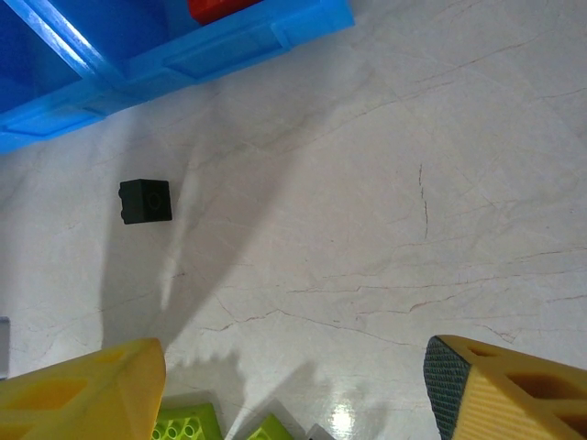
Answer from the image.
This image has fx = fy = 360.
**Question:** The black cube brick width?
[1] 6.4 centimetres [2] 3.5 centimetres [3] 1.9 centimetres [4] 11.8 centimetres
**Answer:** 2

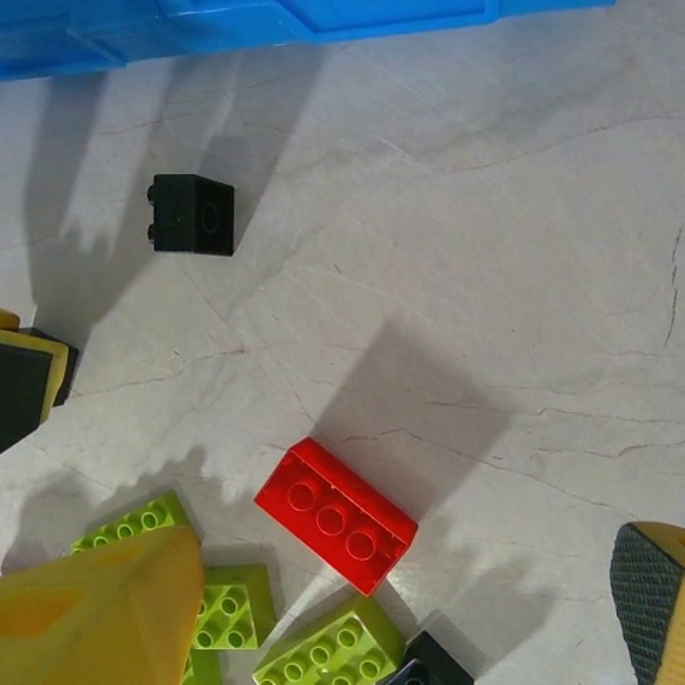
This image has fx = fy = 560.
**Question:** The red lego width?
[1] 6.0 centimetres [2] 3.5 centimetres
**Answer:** 2

